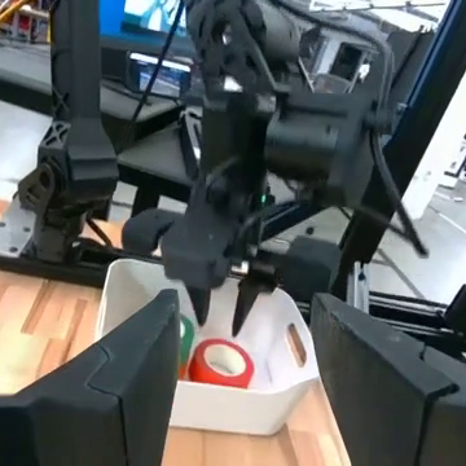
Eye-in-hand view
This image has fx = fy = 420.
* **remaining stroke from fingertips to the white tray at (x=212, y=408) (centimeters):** 18.7
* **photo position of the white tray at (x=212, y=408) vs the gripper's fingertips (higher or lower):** lower
